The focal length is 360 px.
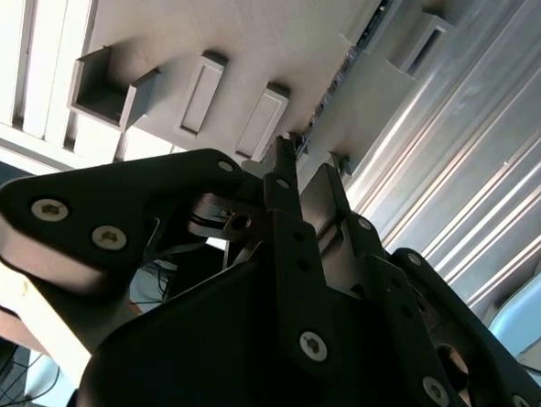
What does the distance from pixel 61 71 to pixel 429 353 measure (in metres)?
0.286

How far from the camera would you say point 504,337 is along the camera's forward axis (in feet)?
1.088

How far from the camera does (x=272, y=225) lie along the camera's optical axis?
9.5cm

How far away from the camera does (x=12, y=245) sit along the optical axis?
6.9 centimetres

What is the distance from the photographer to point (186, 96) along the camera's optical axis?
244mm

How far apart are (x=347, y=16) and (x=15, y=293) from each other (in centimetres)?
22.5

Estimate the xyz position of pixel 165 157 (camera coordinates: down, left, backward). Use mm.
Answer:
(-13, 30, -105)

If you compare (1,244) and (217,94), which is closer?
(1,244)

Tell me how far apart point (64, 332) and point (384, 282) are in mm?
73

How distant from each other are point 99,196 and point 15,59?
0.244 meters

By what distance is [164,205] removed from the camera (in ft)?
0.312

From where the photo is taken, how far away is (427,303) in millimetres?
109

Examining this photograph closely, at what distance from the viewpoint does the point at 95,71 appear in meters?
0.233

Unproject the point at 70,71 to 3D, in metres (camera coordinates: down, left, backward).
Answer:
(-0.094, 0.143, -0.256)

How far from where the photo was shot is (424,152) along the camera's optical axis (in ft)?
0.905

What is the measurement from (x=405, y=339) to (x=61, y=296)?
0.071 m

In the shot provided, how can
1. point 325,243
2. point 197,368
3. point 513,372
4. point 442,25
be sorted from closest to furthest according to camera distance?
1. point 197,368
2. point 513,372
3. point 325,243
4. point 442,25

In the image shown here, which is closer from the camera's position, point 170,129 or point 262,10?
point 262,10

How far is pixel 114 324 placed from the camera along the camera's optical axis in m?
0.070

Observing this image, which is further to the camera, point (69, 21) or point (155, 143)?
point (155, 143)

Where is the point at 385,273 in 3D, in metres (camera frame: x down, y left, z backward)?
(0.019, -0.031, -0.098)

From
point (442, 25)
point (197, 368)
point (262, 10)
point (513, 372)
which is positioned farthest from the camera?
point (262, 10)
